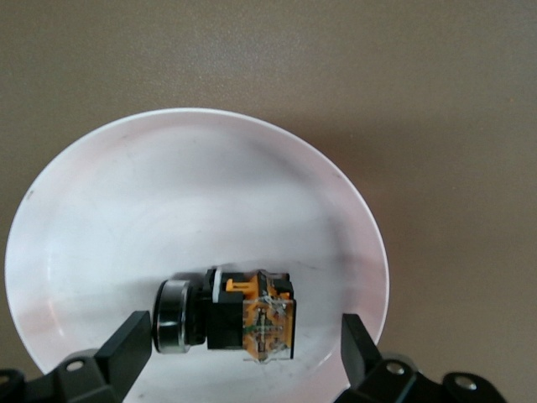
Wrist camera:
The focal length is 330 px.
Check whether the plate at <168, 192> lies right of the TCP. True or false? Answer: False
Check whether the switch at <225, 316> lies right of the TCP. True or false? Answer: False
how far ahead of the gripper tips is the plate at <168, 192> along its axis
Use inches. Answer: 0.2 in
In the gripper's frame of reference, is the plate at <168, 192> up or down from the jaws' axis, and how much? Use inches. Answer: 2.5 in up
